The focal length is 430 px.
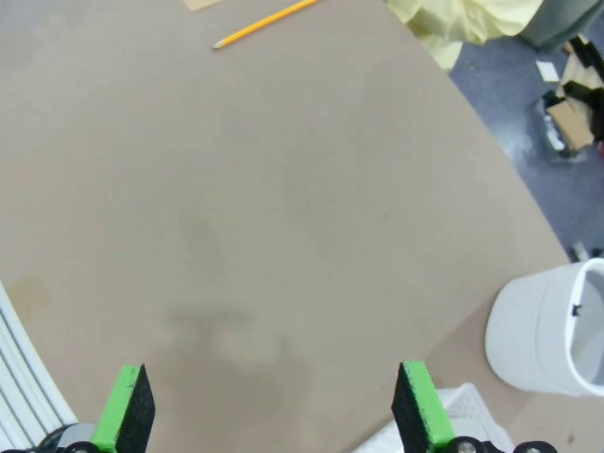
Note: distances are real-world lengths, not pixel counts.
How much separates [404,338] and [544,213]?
4.970ft

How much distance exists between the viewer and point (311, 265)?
0.44 meters

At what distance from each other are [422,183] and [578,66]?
7.181 ft

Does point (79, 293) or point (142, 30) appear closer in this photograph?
point (79, 293)

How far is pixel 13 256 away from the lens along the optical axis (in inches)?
14.88

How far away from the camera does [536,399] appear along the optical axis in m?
0.46

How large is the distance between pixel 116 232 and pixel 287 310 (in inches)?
7.44

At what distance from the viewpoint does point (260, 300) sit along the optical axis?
422mm

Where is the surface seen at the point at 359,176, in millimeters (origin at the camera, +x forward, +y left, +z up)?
(479, -64, 56)

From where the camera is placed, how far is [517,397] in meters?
0.46

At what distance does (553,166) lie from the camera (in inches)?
67.32

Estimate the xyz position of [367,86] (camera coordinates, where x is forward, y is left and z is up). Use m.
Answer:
(0.514, -0.082, 0.172)

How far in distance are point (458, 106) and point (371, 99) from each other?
0.13m

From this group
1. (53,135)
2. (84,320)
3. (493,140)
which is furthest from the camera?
(493,140)

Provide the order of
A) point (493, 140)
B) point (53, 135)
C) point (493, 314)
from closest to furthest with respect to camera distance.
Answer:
point (53, 135) < point (493, 314) < point (493, 140)

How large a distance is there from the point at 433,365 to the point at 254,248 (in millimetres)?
231

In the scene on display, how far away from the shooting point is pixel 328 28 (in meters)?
0.53

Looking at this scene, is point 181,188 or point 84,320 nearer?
point 84,320

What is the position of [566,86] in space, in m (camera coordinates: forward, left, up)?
(1.819, -1.323, 0.713)

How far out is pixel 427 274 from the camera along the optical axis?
0.47 metres

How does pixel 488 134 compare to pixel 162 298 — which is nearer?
pixel 162 298

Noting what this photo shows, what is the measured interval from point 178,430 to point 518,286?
396 mm

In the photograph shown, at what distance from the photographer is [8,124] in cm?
40.9
